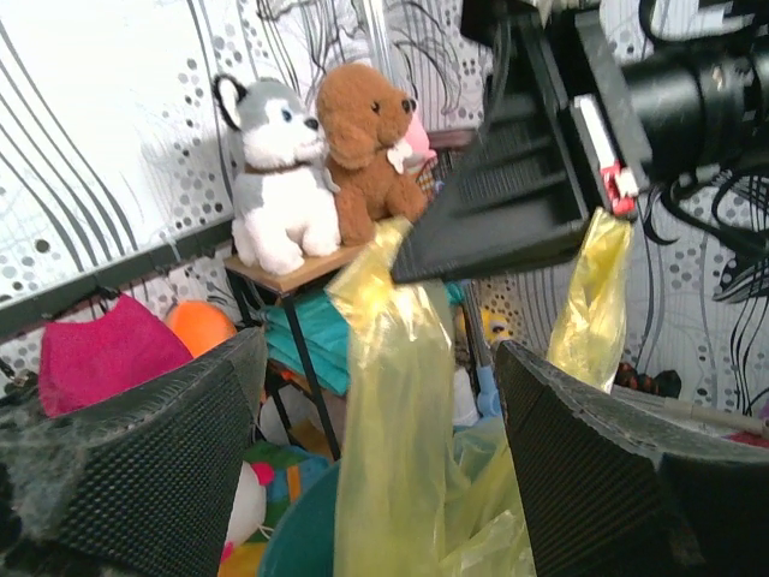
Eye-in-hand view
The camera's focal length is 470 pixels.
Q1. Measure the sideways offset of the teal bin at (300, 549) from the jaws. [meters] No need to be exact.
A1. Left 0.06 m

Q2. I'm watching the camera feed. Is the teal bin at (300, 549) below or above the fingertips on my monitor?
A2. Below

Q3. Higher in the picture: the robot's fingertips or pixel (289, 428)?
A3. The robot's fingertips

